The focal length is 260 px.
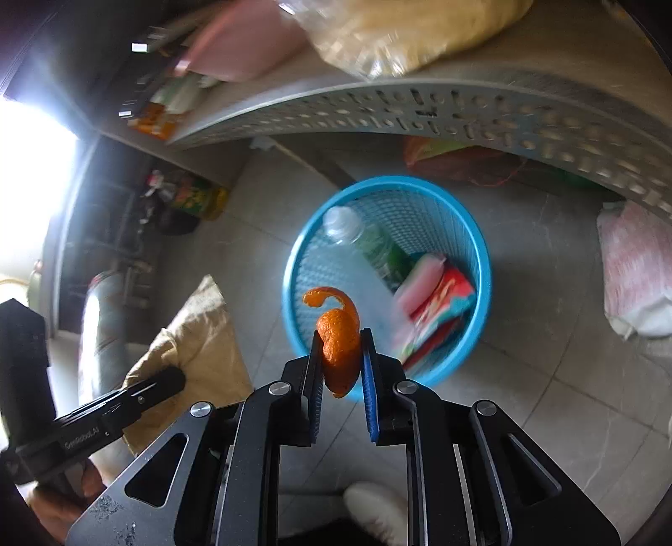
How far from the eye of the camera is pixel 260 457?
46mm

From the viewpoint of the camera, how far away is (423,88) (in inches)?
4.75

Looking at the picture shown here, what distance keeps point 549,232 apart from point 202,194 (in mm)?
1111

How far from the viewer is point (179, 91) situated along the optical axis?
409 millimetres

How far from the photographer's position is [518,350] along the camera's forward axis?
0.341 m

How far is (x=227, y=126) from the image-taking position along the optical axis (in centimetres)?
32.4

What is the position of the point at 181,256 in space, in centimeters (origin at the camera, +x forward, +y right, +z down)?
(119.6, -87.9, -10.4)

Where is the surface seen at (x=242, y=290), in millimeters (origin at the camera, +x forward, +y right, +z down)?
(793, -329, 48)

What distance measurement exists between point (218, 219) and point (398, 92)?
1.058 m

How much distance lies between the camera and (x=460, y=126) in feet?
0.453

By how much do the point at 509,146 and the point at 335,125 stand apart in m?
0.159

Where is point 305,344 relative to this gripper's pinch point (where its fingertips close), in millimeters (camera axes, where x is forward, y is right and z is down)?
(197, -51, 53)

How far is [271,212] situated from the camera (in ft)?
2.559

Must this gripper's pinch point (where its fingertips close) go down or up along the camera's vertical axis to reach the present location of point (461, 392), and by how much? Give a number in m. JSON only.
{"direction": "down", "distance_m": 0.166}

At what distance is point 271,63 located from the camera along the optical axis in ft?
0.719

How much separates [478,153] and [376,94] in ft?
1.045

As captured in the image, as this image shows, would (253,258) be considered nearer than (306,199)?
No

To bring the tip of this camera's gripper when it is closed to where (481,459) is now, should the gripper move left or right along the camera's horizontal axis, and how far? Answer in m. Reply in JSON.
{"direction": "right", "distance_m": 0.033}

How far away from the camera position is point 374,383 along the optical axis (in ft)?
0.252

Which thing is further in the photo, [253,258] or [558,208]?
[253,258]

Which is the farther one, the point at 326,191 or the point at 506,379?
the point at 326,191

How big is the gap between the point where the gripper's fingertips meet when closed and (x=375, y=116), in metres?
0.171

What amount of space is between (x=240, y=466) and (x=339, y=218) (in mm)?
298

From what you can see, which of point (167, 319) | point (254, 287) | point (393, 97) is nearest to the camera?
point (393, 97)

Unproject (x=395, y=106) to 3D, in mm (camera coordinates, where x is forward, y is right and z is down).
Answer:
(152, 36, -120)

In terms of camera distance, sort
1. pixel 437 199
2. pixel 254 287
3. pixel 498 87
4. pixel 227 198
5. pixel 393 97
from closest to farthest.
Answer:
pixel 498 87, pixel 393 97, pixel 437 199, pixel 254 287, pixel 227 198

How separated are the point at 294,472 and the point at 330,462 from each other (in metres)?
0.138
